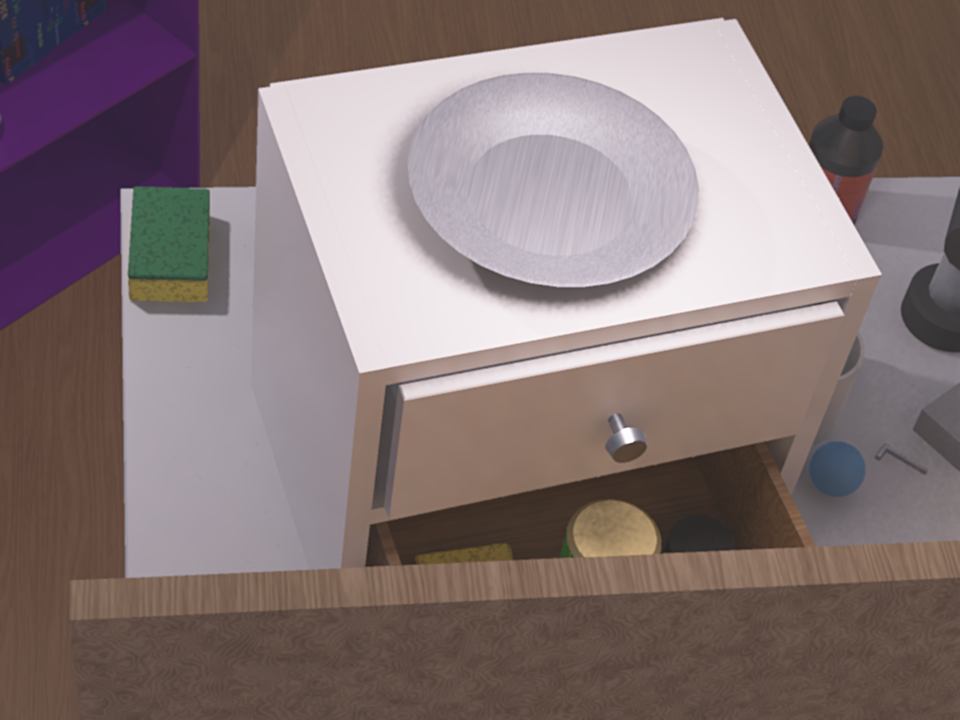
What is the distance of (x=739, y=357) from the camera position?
1.287 metres

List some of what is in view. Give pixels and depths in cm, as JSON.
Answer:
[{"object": "sponge", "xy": [169, 244], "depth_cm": 162.1}, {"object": "plate", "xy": [553, 179], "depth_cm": 130.1}]

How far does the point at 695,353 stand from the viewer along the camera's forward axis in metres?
1.267

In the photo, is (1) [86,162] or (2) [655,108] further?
(1) [86,162]

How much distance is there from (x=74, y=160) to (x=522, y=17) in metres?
0.790

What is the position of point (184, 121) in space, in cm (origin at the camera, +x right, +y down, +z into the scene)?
(-42.2, -34.0, 281.4)

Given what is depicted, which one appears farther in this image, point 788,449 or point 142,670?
point 788,449

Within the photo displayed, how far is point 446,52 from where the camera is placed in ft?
10.442

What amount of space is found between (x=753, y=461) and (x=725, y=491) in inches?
2.70

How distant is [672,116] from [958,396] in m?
0.419

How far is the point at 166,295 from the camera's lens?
5.310 ft

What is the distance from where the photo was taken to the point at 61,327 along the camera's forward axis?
9.030 ft

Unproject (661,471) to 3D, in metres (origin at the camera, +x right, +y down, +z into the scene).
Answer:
(0.142, 0.087, 1.543)

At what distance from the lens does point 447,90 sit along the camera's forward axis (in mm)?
1348

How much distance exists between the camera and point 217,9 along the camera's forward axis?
3.188 meters

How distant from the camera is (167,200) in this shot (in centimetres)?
165.1

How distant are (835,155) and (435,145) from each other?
20.26 inches

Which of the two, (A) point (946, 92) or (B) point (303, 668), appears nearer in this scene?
(B) point (303, 668)
